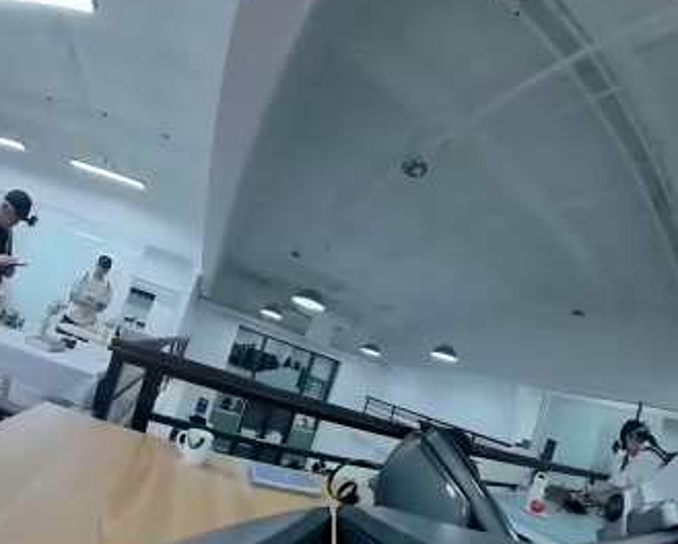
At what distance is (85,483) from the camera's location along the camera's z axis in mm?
411

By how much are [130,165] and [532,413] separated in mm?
8581

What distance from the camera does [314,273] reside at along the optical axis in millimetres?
5943

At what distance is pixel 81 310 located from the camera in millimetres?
2882

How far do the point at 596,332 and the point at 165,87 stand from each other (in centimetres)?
700.2

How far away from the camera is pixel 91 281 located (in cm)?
300.3

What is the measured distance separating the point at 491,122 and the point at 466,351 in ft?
17.14

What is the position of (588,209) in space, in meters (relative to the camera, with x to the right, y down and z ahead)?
(2.496, -0.768, 2.805)

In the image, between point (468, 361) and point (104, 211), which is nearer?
point (104, 211)

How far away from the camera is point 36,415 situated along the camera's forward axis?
581 millimetres

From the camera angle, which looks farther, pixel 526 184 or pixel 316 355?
pixel 316 355

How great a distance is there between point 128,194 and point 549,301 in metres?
7.02

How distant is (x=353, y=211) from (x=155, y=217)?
11.617ft

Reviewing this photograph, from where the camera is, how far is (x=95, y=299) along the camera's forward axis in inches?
117.81

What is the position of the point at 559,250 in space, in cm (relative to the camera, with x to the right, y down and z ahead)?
(261.7, -37.9, 341.9)

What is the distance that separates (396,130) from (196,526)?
3223 mm

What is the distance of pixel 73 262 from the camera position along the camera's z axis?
4244 mm

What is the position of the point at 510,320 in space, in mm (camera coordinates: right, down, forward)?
(2992, 727, 5081)

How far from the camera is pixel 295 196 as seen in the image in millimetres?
4245

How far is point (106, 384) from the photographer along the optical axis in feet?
2.98

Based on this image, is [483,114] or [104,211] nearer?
[483,114]

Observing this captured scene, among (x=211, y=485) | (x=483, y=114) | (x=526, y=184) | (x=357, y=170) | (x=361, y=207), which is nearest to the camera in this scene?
(x=211, y=485)

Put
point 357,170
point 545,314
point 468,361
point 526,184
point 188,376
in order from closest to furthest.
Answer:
point 188,376 < point 526,184 < point 357,170 < point 545,314 < point 468,361
